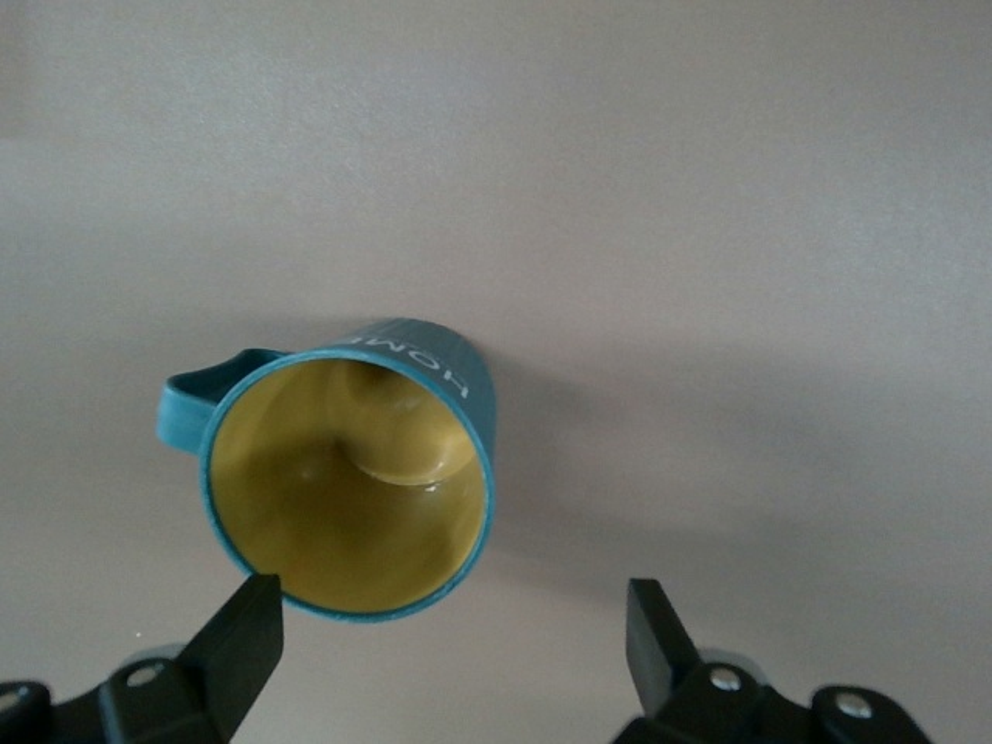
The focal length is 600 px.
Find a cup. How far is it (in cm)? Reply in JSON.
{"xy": [343, 450], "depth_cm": 26.1}
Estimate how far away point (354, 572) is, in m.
0.20
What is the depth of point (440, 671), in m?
0.28
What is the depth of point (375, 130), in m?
0.23
